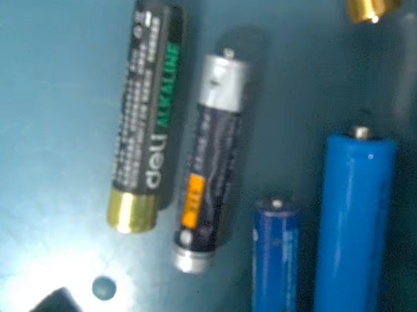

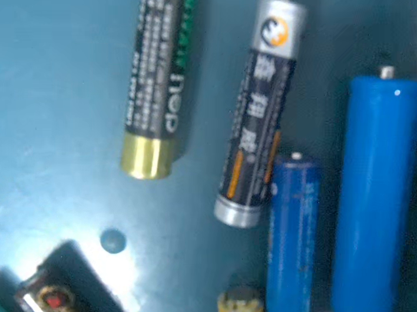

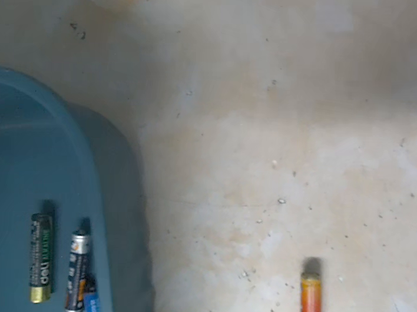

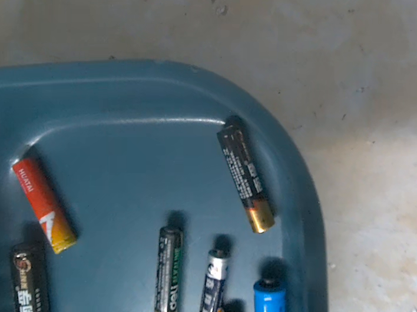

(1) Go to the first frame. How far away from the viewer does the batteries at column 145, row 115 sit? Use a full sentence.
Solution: The batteries at column 145, row 115 appear at a camera distance of 3.1 in.
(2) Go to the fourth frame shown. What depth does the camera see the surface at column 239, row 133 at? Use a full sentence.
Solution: The surface at column 239, row 133 sits 6.4 in from the camera.
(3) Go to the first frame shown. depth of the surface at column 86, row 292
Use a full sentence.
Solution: The picture puts the surface at column 86, row 292 at a depth of 3.7 in.
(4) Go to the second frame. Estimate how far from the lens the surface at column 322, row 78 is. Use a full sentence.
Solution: Measured from the camera, the surface at column 322, row 78 is 3.2 in away.
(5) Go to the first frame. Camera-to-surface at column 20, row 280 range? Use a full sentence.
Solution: In camera coordinates, the surface at column 20, row 280 has a depth of 3.7 in.
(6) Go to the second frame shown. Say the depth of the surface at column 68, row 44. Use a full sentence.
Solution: The picture puts the surface at column 68, row 44 at a depth of 3.2 in.
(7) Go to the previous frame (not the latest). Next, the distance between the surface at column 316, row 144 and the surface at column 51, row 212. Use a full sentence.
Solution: Measured point to point, the surface at column 316, row 144 and the surface at column 51, row 212 are 5.7 in apart.
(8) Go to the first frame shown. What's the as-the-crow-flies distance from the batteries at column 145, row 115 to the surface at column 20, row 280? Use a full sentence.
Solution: From the batteries at column 145, row 115 to the surface at column 20, row 280 it is 1.9 in.
